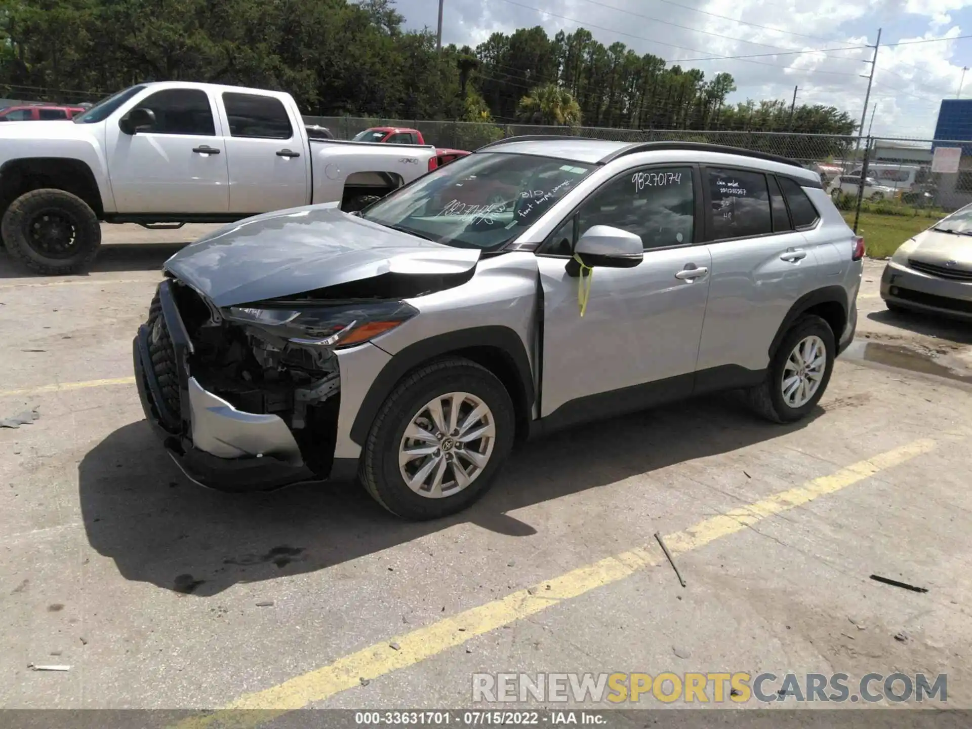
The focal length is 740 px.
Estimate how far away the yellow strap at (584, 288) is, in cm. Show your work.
Endpoints: (577, 254), (582, 317)
Physical size ≈ 31.7 cm
Size in the image = √((582 - 577)² + (317 - 254)²) = 63 px
Depth = focal length · physical size / size in the image = 740 · 31.7 / 63 = 372.3 cm
